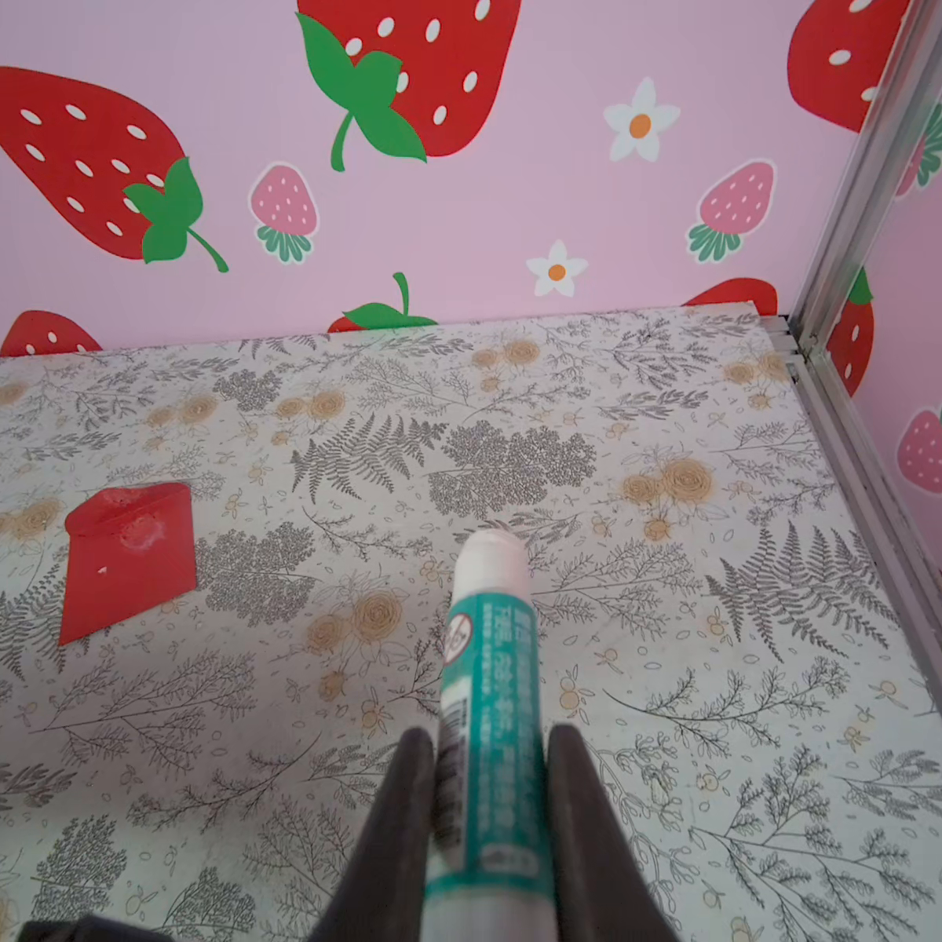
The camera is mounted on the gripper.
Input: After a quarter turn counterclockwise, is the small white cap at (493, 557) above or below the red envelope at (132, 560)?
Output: Above.
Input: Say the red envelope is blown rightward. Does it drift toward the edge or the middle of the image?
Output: The middle.
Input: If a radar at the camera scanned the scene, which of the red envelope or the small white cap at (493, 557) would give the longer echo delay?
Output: The red envelope.
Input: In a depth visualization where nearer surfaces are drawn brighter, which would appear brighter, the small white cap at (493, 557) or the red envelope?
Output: The small white cap.
